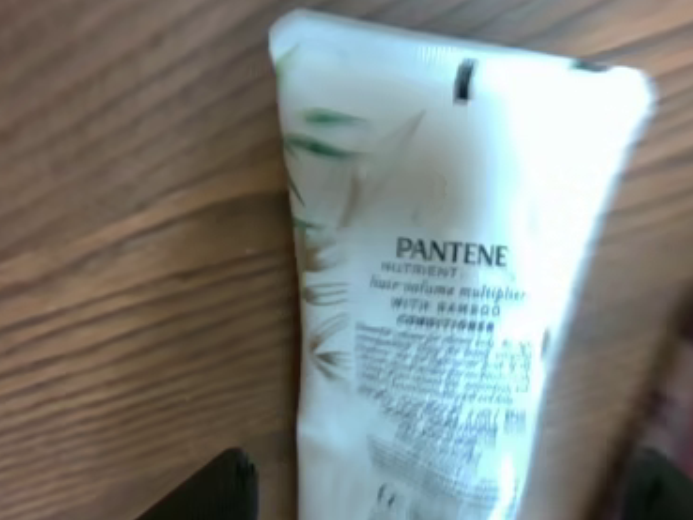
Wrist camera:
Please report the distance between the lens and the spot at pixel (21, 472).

19.4 centimetres

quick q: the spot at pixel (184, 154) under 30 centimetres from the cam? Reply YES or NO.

YES

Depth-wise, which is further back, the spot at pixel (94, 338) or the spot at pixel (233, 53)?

the spot at pixel (94, 338)

